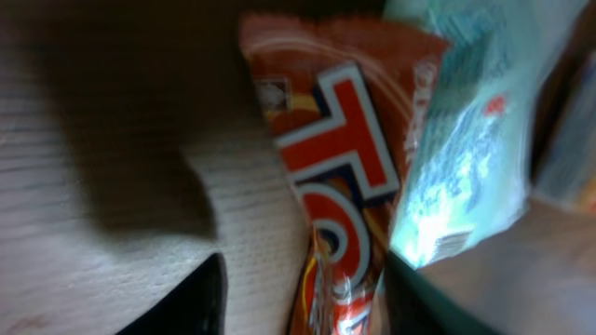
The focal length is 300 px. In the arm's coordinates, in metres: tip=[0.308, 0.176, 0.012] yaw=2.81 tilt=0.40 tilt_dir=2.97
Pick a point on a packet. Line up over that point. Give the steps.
Packet: pixel (345, 71)
Where the gripper would land: (272, 238)
Error right in the picture: about 0.012 m
Error up in the picture: about 0.061 m
Picture right, in the arm's axes = (cos(yaw), sin(yaw)) = (cos(2.81), sin(2.81)) = (-0.946, 0.326)
Picture up, in the arm's axes = (-sin(yaw), cos(yaw)) = (-0.326, -0.946)
Move = error right * picture right + error up * picture up = 0.012 * (-0.946, 0.326) + 0.061 * (-0.326, -0.946) = (-0.031, -0.054) m
Target = tip + move = (0.308, 0.176) + (-0.031, -0.054) = (0.277, 0.122) m
Distance to move = sqrt((-0.031)^2 + (-0.054)^2) = 0.062 m
Lined up to begin with (within 0.02 m)? 0.062 >= 0.02, so no
